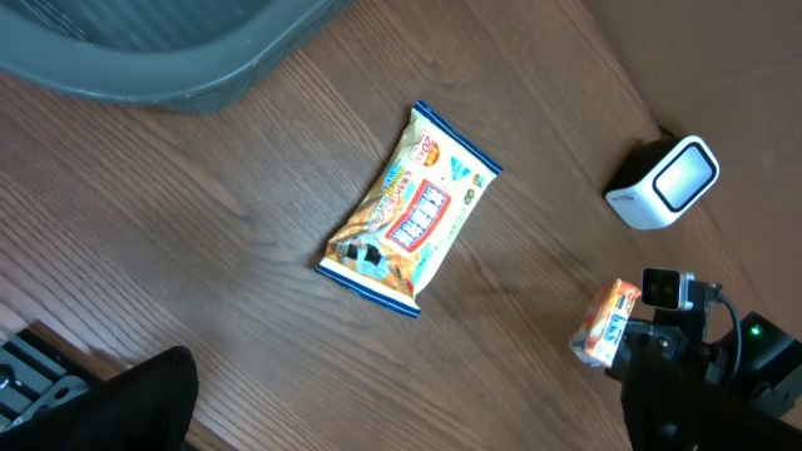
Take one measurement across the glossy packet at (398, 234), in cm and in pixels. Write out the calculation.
Real size: about 21.6 cm
Opposite edges: (363, 296), (456, 133)
Size in pixels = sqrt((456 - 363)^2 + (296 - 133)^2) = 188 px
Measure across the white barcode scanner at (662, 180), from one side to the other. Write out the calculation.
Real size: about 11.0 cm
Opposite edges: (634, 151), (689, 207)
Size in pixels = sqrt((689 - 634)^2 + (207 - 151)^2) = 78 px
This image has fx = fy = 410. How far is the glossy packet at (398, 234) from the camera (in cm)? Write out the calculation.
Distance from the camera = focal length * real size / size in pixels = 410 * 21.6 / 188 = 47.1 cm
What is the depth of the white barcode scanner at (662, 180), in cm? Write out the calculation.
Distance from the camera = focal length * real size / size in pixels = 410 * 11.0 / 78 = 57.8 cm
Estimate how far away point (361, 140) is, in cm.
46.4
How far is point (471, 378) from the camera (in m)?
0.529
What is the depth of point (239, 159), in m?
0.417
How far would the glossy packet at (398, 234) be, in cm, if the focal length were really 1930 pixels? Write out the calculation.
Distance from the camera = focal length * real size / size in pixels = 1930 * 21.6 / 188 = 221.7 cm
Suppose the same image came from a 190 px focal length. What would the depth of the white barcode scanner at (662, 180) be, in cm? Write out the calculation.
Distance from the camera = focal length * real size / size in pixels = 190 * 11.0 / 78 = 26.8 cm
